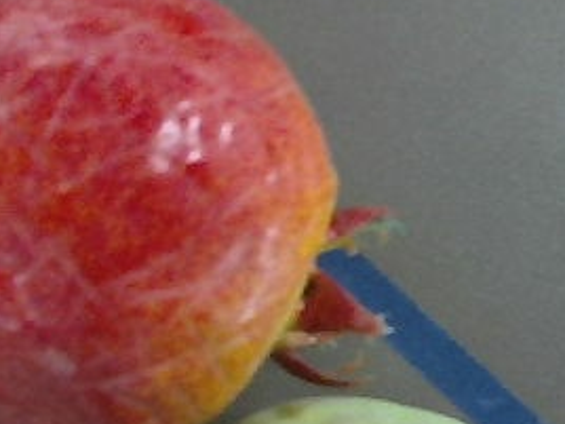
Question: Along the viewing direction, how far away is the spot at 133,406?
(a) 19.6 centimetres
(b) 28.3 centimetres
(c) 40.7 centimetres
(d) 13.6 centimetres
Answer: d

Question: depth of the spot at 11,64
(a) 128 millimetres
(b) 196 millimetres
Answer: a

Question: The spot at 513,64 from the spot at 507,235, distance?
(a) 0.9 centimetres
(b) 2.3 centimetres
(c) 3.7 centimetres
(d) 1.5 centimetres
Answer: c

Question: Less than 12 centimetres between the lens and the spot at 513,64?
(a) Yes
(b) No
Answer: b

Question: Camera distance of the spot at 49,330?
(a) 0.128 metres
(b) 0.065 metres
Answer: a

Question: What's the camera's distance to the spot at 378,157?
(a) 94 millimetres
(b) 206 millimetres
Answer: b

